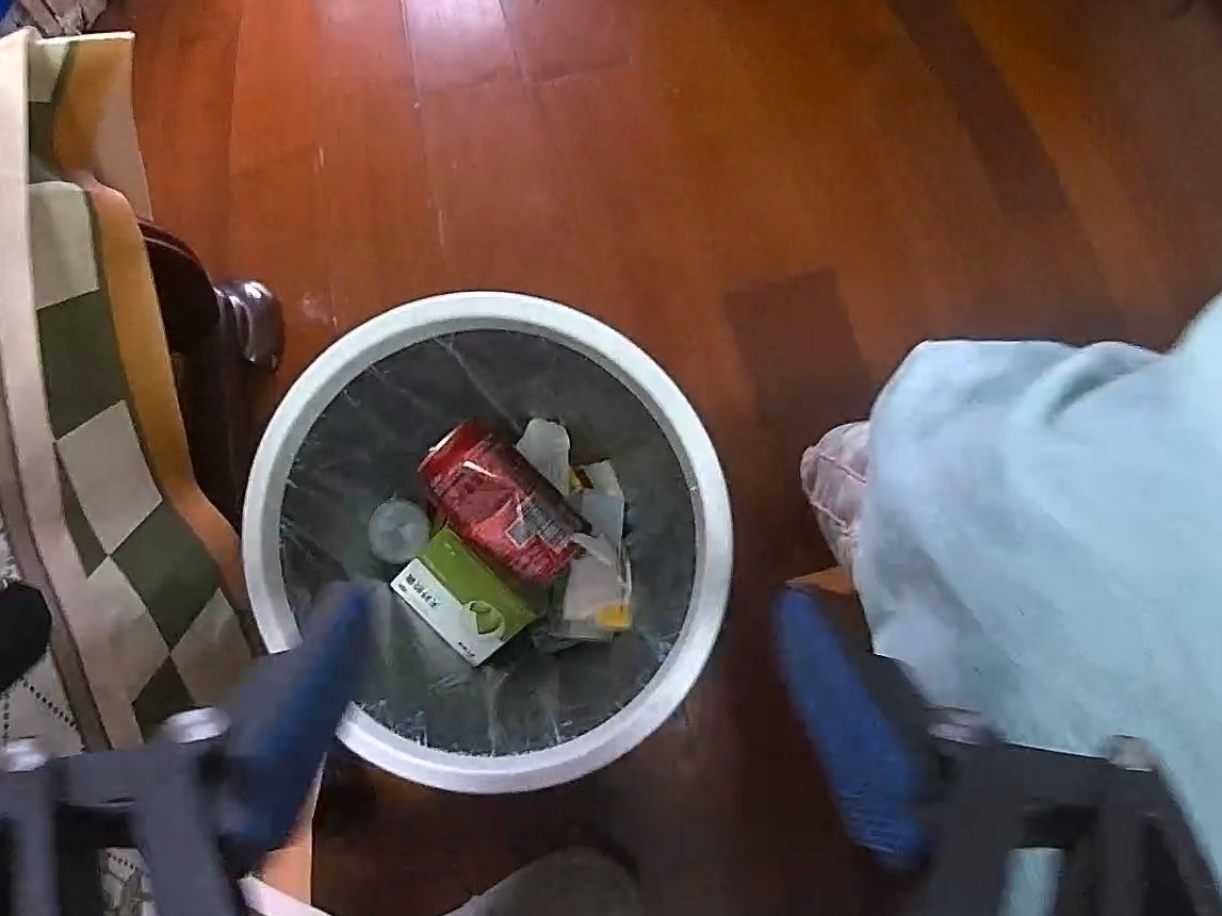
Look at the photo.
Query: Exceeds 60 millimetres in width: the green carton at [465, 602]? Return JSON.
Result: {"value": true}
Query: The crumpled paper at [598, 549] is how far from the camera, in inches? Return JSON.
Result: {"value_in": 15.9}
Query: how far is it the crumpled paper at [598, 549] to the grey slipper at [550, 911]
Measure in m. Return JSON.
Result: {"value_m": 0.337}
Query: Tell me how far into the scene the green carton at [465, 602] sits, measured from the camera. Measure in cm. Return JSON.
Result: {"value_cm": 41.7}
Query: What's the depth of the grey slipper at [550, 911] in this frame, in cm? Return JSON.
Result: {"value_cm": 43.5}
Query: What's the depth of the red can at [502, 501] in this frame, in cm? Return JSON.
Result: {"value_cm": 39.2}
